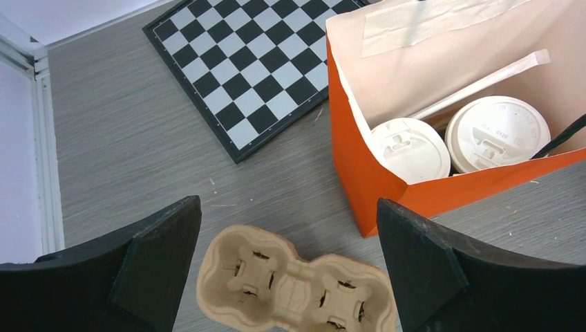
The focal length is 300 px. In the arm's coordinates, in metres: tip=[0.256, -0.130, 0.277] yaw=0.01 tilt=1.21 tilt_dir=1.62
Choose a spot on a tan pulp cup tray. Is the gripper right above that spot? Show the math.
Tan pulp cup tray: pixel (265, 290)
Spot straight below the gripper: (315, 247)
Error right in the image ~ -0.060 m
Error up in the image ~ -0.051 m
Image right, in the arm's axes = (cos(yaw), sin(yaw)) = (cos(0.01), sin(0.01)) = (1.000, 0.010)
Image up, in the arm's axes = (-sin(yaw), cos(yaw)) = (-0.010, 1.000)
Move = error right * image right + error up * image up = -0.060 * (1.000, 0.010) + (-0.051) * (-0.010, 1.000) = (-0.059, -0.052) m
New position = tip + move = (0.256, -0.130) + (-0.059, -0.052) = (0.197, -0.182) m
Length of the move = sqrt((-0.059)**2 + (-0.052)**2) = 0.079 m
Lined up (within 0.02 m)? 0.079 >= 0.02, so no
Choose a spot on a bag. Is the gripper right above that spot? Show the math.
Bag: pixel (412, 48)
Spot straight below the gripper: (315, 247)
Error right in the image ~ 0.087 m
Error up in the image ~ 0.125 m
Image right, in the arm's axes = (cos(yaw), sin(yaw)) = (cos(0.01), sin(0.01)) = (1.000, 0.010)
Image up, in the arm's axes = (-sin(yaw), cos(yaw)) = (-0.010, 1.000)
Move = error right * image right + error up * image up = 0.087 * (1.000, 0.010) + 0.125 * (-0.010, 1.000) = (0.086, 0.126) m
New position = tip + move = (0.256, -0.130) + (0.086, 0.126) = (0.342, -0.004) m
Length of the move = sqrt(0.086**2 + 0.126**2) = 0.153 m
Lined up (within 0.02 m)? 0.153 >= 0.02, so no
